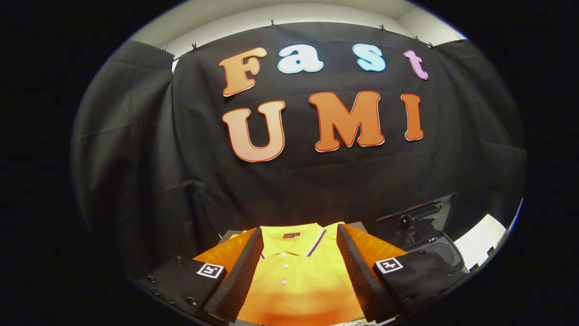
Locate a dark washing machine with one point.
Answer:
[419, 227]

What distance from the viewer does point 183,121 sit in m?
0.717

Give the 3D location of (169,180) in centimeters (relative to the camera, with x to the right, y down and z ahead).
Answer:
(-59.2, 9.2, 61.1)

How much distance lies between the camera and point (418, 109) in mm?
667

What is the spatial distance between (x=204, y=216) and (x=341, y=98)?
40.80 inches

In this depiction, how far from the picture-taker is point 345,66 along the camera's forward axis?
0.659 metres

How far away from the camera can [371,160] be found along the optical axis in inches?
30.11

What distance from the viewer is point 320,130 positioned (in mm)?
737

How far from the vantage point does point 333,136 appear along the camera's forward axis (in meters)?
0.741

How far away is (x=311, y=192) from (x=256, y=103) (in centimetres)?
59.6

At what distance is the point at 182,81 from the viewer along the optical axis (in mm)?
685

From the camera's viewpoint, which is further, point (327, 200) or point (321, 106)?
point (327, 200)

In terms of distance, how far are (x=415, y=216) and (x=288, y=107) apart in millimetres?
744

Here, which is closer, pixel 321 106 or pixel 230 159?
pixel 321 106

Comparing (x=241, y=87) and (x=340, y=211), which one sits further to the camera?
(x=340, y=211)

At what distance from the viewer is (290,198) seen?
83.5 centimetres

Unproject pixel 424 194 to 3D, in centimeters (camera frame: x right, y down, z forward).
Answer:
(93.9, 25.0, 78.7)

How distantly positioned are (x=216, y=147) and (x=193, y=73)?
1.970ft

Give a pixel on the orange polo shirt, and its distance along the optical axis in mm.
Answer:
(298, 281), 220 mm
